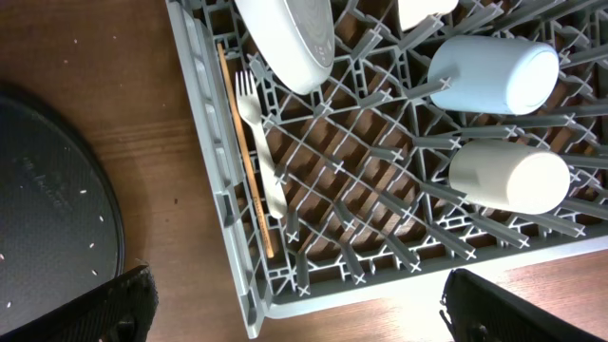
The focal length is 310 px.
Input: Relative to the claw's center line in the wrist camera, how far up or down is the white bowl @ (289, 38)?
Output: Up: 0.066 meters
Input: Quick one: lateral offset from the jaws to the thin wooden stick @ (247, 162)?
Output: Left: 0.060 meters
Input: How far ahead of the fingertips, in the direction they point, is the white bowl @ (289, 38)?
Output: Roughly 0.134 meters
Input: How far does the thin wooden stick @ (247, 162) lie from the point of view of this shot?
Output: Roughly 0.337 meters
Input: How far do I need to slide sideways to line up with the white bowl @ (289, 38)?
Output: Left: 0.008 meters
